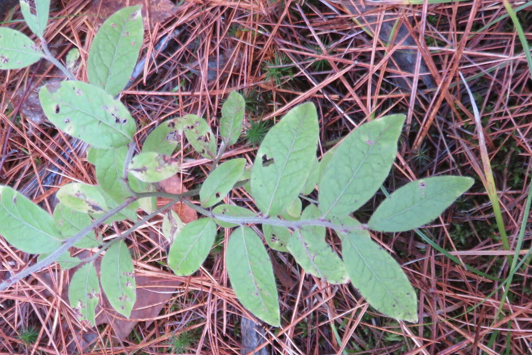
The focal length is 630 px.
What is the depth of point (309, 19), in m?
0.35
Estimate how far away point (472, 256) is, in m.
0.34
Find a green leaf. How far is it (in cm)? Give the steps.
Pixel: (284, 159)
Opposite edges: (263, 212), (309, 102)
Span in pixels = √((309 - 263)² + (212 - 102)²) = 119 px
Physical span ≈ 4.4 cm
Depth = focal length × physical span / span in pixels = 630 × 4.4 / 119 = 23.3 cm
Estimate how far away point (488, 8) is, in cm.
33.1
